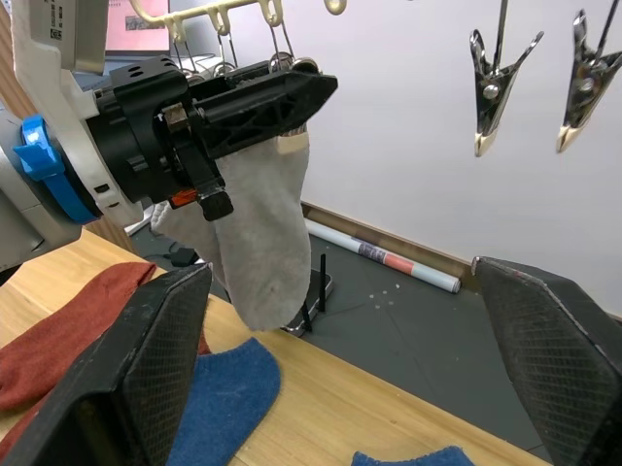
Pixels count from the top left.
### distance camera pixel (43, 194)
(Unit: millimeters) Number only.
151

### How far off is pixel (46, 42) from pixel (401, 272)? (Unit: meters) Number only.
1.137

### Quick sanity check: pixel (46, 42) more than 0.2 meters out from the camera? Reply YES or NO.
NO

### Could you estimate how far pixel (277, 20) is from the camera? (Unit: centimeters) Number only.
17.0

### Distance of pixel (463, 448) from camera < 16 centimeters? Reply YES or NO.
NO

